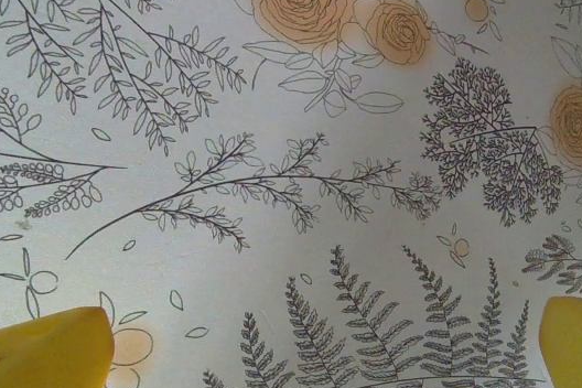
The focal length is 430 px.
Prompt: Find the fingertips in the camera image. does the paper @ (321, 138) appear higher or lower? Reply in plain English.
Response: The paper @ (321, 138) is higher in the camera image.

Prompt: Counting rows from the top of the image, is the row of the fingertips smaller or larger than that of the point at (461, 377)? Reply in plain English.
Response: The row number is smaller for the fingertips.

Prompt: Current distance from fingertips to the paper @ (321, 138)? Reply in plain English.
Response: The gap from the gripper tips to the paper @ (321, 138) is around 0.074 metres.

